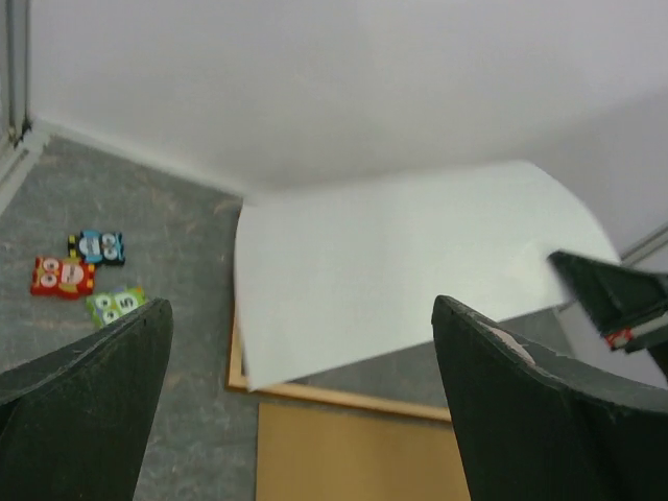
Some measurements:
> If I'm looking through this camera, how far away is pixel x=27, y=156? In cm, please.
64.9
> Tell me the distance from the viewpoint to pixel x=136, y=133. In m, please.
0.747
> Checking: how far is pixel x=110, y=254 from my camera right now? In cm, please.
59.5
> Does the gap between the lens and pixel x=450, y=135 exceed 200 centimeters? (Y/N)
N
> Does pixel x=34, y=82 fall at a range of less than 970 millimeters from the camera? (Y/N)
Y
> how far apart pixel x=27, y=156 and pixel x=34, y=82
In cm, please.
12.3
